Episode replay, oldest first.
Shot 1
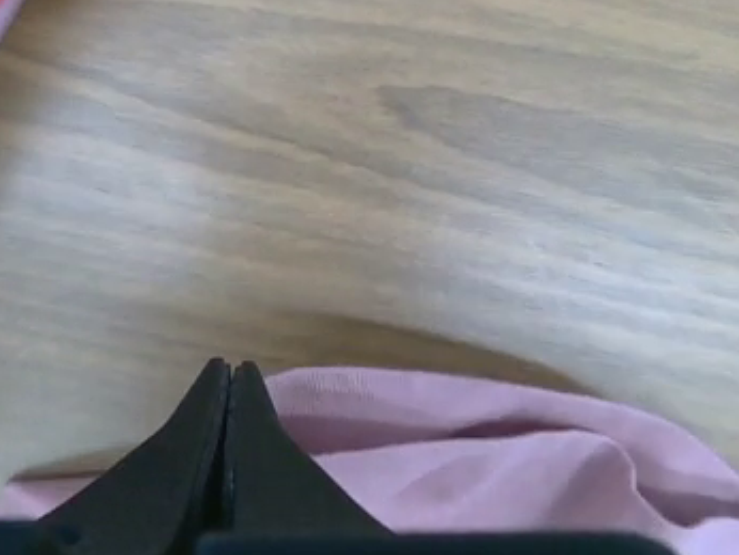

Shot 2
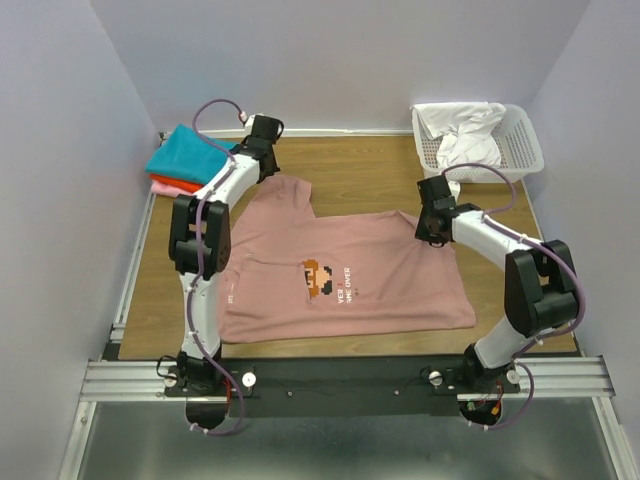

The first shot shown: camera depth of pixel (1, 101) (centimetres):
19.2
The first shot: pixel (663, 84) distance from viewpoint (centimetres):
21.3
